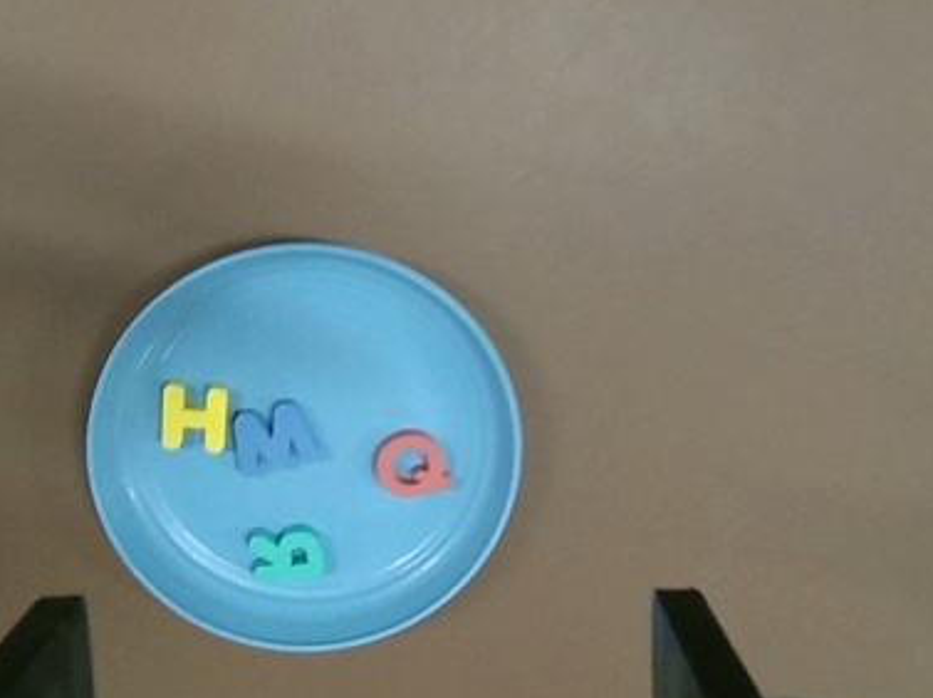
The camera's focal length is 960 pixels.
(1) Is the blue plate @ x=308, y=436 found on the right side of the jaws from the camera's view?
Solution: no
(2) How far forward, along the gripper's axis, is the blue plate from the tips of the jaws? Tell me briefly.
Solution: Still 28.2 cm.
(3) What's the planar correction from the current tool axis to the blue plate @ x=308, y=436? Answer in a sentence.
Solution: Move the gripper 4.7 cm left and 5.9 cm down.
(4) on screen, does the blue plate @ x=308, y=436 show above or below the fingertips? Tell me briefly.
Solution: In the photo, the blue plate @ x=308, y=436 is above the fingertips.
